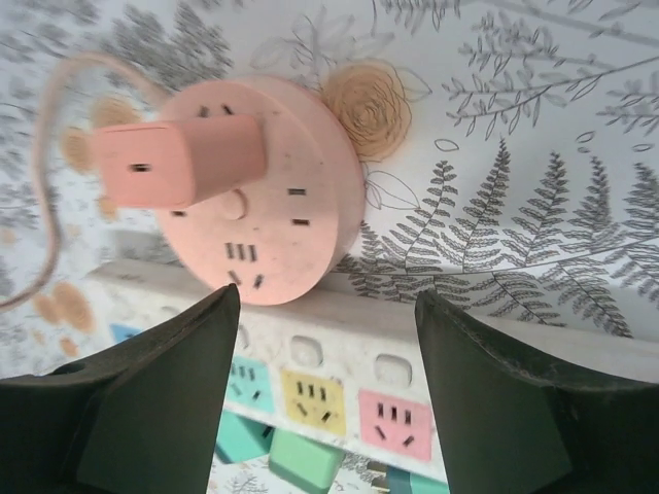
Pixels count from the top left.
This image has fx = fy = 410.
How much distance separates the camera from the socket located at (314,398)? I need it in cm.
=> About 20.0 centimetres
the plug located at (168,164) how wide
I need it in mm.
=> About 26 millimetres
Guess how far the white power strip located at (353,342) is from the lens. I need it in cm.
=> About 17.5 centimetres
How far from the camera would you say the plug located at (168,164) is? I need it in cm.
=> About 12.5 centimetres
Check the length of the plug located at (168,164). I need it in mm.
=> About 58 millimetres
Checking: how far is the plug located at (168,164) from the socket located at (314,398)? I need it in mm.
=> About 133 millimetres
